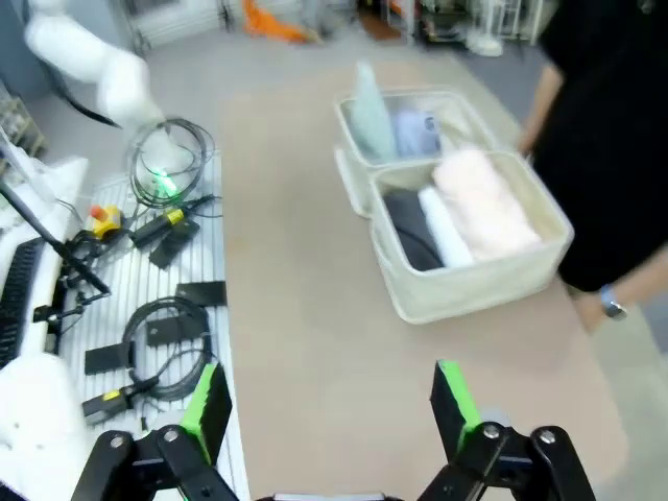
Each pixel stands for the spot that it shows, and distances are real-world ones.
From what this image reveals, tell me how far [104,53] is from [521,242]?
96.0cm

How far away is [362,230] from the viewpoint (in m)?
0.71

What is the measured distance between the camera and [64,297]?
869 millimetres

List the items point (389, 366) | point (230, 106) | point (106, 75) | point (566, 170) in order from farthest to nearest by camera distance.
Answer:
point (230, 106) → point (106, 75) → point (566, 170) → point (389, 366)

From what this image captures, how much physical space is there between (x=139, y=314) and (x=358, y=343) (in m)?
0.52

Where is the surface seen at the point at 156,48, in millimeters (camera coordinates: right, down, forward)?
(-2037, -2384, 3513)

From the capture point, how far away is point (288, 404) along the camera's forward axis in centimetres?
54.3

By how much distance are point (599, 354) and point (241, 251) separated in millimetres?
1578

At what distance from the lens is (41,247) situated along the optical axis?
88.0 centimetres

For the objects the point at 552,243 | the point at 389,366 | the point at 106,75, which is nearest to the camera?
the point at 552,243

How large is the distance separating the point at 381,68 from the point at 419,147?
55.4 cm

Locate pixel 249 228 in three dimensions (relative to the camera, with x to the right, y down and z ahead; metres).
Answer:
(-0.169, -0.059, 0.739)

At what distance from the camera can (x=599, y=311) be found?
22.97 inches

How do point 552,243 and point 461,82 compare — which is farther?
point 461,82

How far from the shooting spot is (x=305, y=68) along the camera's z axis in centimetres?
276.0

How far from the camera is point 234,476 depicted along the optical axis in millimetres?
598

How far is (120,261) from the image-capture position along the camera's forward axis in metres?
0.91

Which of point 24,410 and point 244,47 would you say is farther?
point 244,47

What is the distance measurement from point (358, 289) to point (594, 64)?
572mm

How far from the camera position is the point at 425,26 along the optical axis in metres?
2.68

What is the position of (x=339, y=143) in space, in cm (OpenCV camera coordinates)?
(1.1, -26.7, 85.7)

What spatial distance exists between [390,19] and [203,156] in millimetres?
3086
